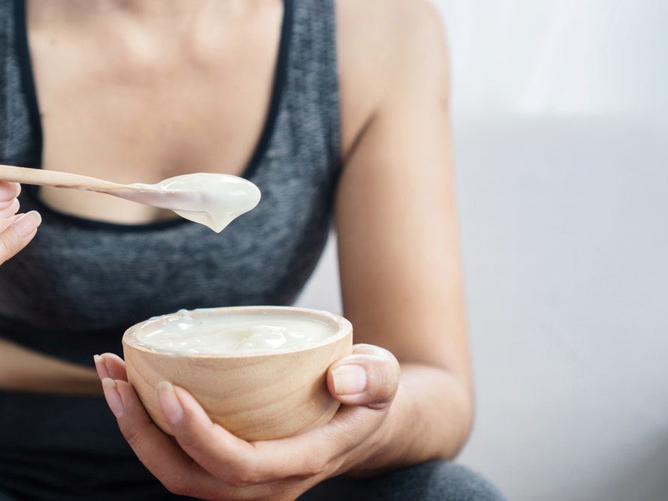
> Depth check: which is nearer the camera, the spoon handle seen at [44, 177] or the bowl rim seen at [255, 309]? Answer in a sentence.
The spoon handle sits closer.
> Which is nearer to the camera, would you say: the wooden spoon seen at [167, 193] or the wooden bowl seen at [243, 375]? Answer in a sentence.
The nearer one is the wooden bowl.
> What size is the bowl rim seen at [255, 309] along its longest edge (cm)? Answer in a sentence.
I make the bowl rim seen at [255, 309] about 10.9 cm.
